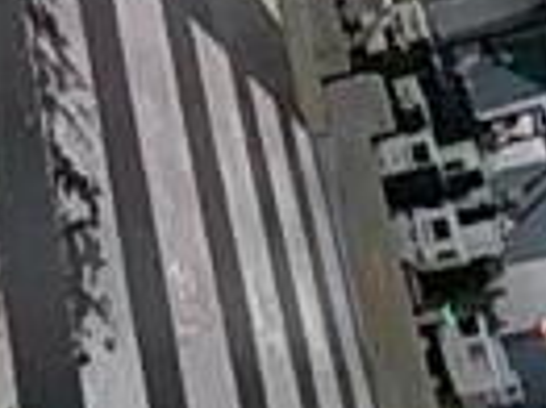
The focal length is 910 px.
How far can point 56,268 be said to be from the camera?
7.487 ft

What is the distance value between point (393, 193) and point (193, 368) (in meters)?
6.271

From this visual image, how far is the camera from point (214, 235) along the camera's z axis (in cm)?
369.5

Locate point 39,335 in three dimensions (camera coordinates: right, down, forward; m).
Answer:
(-0.562, 0.317, 2.117)

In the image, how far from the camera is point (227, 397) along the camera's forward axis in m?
3.333

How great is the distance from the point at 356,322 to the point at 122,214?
361.5 centimetres

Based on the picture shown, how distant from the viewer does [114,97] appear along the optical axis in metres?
2.996

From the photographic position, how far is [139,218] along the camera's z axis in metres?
2.949

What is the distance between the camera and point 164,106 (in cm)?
351.5

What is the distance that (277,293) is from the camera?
14.574 feet

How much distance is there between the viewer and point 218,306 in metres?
3.537

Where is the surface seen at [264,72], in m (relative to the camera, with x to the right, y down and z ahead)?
(-0.079, -0.788, 5.544)

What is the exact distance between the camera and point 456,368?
8.729m

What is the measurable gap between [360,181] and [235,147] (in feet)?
10.581

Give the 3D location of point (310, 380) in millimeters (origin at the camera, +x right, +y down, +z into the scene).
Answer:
(157, 875, 4613)
